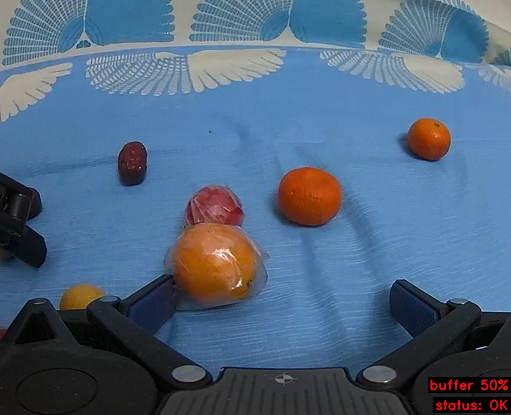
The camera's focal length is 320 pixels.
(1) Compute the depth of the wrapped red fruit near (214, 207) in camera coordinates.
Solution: 166 millimetres
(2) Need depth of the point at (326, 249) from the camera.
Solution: 167 millimetres
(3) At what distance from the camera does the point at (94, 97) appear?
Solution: 313 millimetres
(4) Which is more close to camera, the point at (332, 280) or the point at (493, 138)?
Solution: The point at (332, 280)
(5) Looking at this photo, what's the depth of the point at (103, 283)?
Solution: 151 millimetres
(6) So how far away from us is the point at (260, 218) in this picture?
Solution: 185 millimetres
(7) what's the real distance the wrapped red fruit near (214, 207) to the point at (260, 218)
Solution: 31 millimetres
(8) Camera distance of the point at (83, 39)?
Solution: 372 millimetres
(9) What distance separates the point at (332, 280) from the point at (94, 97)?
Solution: 312 millimetres
